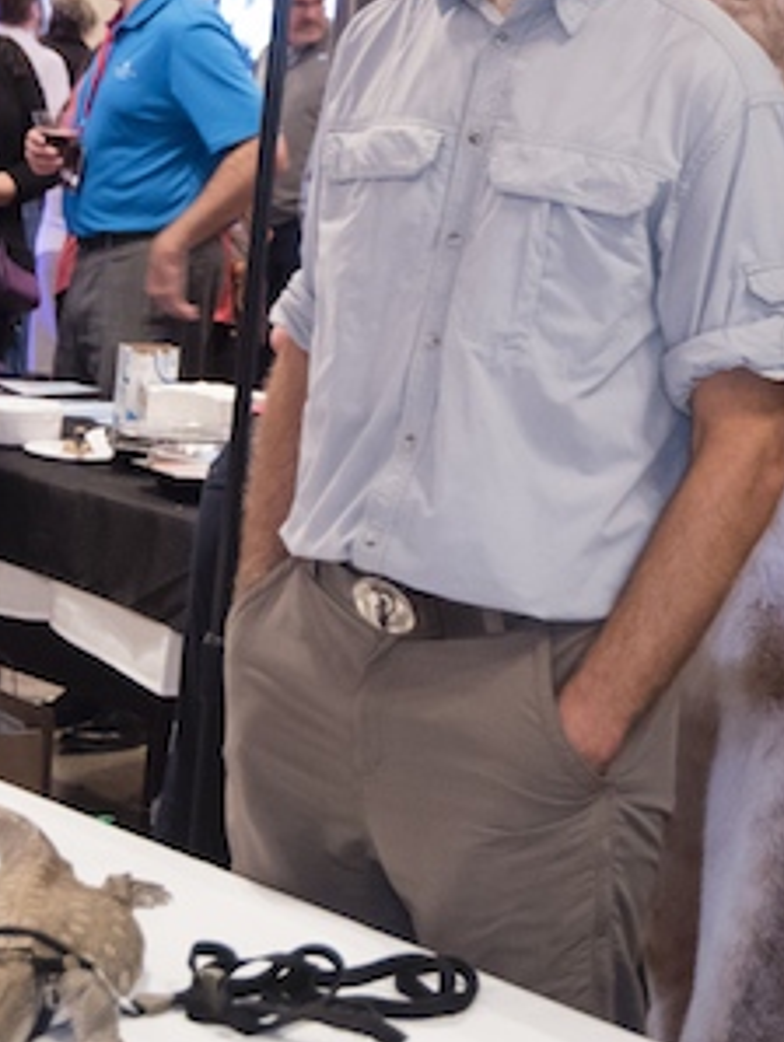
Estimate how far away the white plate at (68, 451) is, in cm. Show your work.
Endpoints: (23, 446), (114, 457)
Physical size ≈ 13.9 cm
Apparent size = √((114 - 23)² + (457 - 446)²) = 92 px
Focal length ≈ 2560 px
Depth = focal length · physical size / apparent size = 2560 · 13.9 / 92 = 386.8 cm
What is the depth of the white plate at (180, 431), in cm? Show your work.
Endpoints: (118, 431), (229, 431)
Physical size ≈ 17.2 cm
Apparent size = 229 - 118 = 111 px
Depth = focal length · physical size / apparent size = 2560 · 17.2 / 111 = 396.7 cm
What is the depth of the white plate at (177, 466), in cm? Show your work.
Endpoints: (137, 464), (215, 460)
Physical size ≈ 11.2 cm
Apparent size = √((215 - 137)² + (464 - 460)²) = 78 px
Depth = focal length · physical size / apparent size = 2560 · 11.2 / 78 = 367.6 cm
